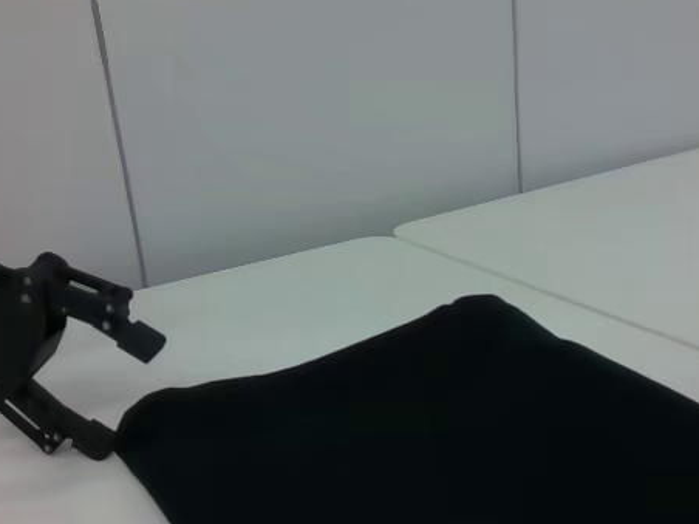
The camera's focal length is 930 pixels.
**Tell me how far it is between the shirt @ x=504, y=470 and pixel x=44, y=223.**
49.2 cm

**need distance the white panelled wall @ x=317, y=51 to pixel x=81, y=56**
20.7 cm

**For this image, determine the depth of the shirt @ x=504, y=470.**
43.3 cm

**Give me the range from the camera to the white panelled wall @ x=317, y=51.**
84.5 cm

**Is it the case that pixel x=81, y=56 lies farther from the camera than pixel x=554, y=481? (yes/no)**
yes

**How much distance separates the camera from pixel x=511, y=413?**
48.7 cm

